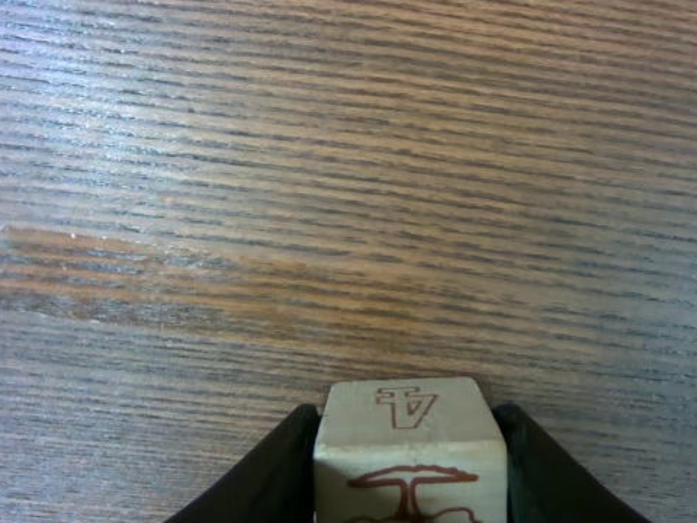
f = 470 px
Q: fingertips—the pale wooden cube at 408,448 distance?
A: 2.1 cm
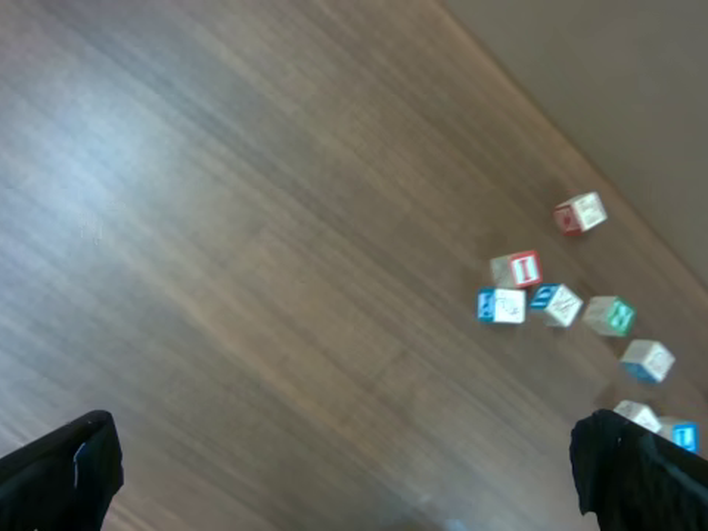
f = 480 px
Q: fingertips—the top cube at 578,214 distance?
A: 43.8 cm
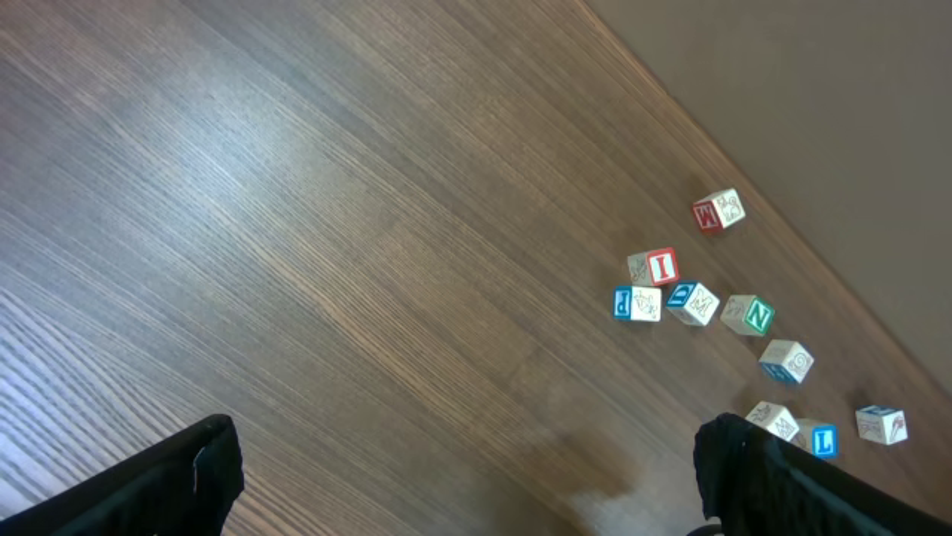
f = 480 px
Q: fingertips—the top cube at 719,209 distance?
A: 44.1 cm
